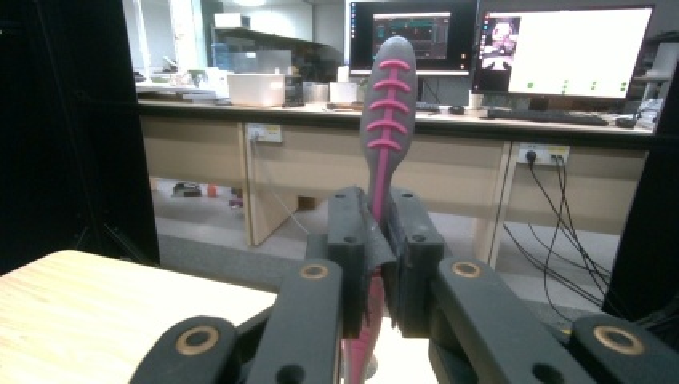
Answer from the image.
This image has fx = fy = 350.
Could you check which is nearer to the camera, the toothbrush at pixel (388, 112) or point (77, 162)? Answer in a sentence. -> Between point (77, 162) and the toothbrush at pixel (388, 112), the nearer to the camera turns out to be the toothbrush at pixel (388, 112).
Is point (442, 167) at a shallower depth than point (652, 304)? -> no
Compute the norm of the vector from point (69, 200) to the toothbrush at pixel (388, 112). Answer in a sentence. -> In the real scene, point (69, 200) and the toothbrush at pixel (388, 112) are separated by 1.65m, point to point.
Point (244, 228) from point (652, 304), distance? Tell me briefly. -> The distance separating point (244, 228) and point (652, 304) is roughly 1.84m.
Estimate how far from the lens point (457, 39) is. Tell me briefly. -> The picture puts point (457, 39) at a depth of 1.65m.
